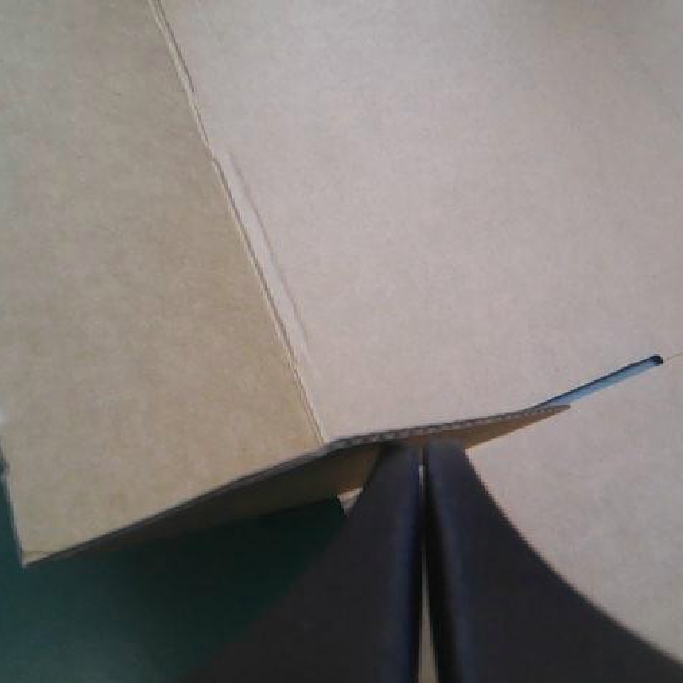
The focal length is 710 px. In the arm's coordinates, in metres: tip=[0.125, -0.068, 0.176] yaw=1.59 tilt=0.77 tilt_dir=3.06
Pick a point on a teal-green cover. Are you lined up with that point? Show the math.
Teal-green cover: at (105, 617)
Spot straight below the gripper: (387, 550)
Error right in the picture ≈ -0.081 m
Error up in the picture ≈ -0.017 m
Picture right, in the arm's axes = (cos(yaw), sin(yaw)) = (cos(1.59), sin(1.59)) = (-0.019, 1.000)
Picture up, in the arm's axes = (-sin(yaw), cos(yaw)) = (-1.000, -0.019)
Move = error right * picture right + error up * picture up = -0.081 * (-0.019, 1.000) + (-0.017) * (-1.000, -0.019) = (0.019, -0.081) m
New position = tip + move = (0.125, -0.068) + (0.019, -0.081) = (0.144, -0.149) m
Distance to move = sqrt(0.019^2 + (-0.081)^2) = 0.083 m
Lined up (within 0.02 m)? 0.083 >= 0.02, so no
